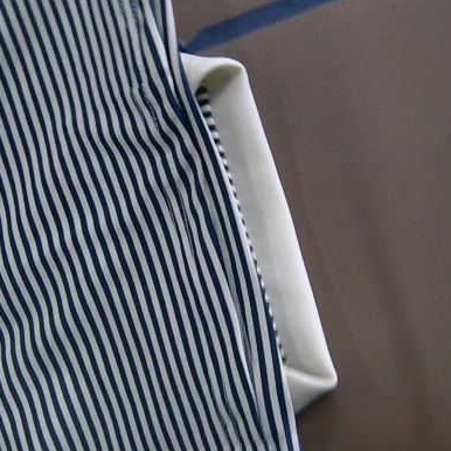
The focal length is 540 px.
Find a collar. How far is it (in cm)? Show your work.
Position in the image: (264, 228)
Edge pixels: (211, 57), (320, 395)
Size in pixels = sqrt((320 - 211)^2 + (395 - 57)^2) = 355 px
Actual size: about 16.2 cm
Depth = focal length * actual size / size in pixels = 540 * 16.2 / 355 = 24.6 cm
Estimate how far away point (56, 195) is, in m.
0.261
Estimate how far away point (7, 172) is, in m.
0.269
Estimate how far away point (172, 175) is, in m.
0.251
